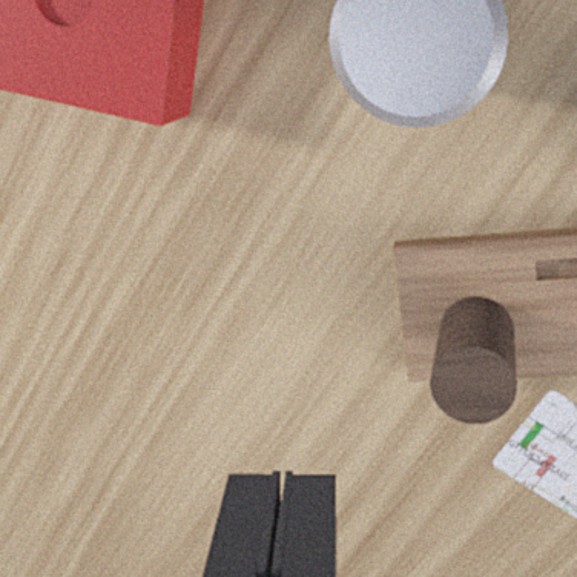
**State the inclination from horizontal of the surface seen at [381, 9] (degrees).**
0

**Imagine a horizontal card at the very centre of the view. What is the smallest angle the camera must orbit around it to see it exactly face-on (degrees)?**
25

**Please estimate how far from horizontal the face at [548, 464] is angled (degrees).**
0

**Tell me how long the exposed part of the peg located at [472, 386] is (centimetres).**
5.8

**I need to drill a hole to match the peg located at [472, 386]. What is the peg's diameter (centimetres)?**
3.6

